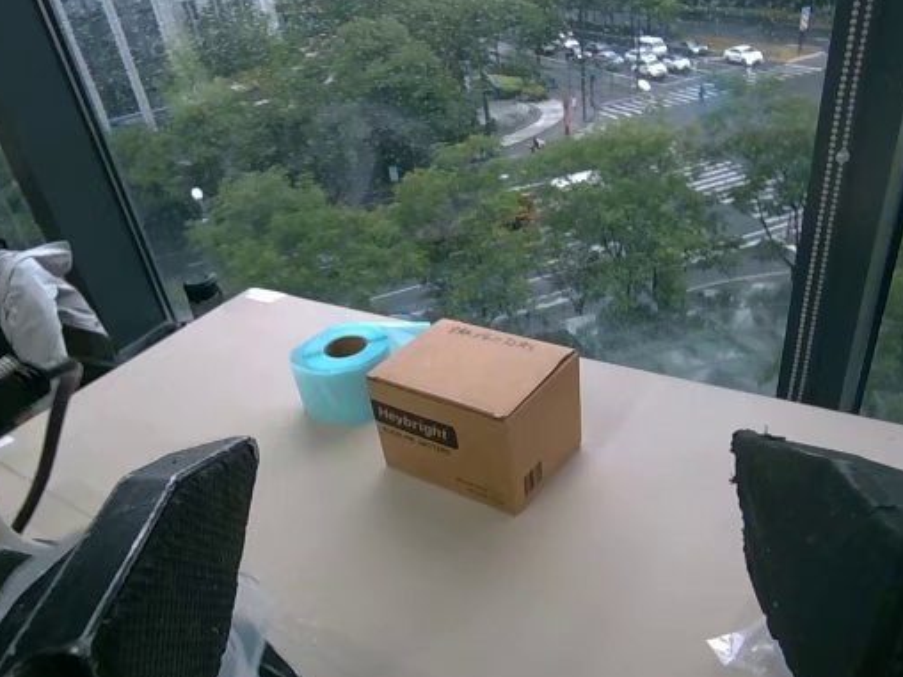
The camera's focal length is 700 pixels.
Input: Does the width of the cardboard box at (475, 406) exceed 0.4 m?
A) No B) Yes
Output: A
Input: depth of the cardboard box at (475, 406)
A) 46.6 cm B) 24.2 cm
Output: A
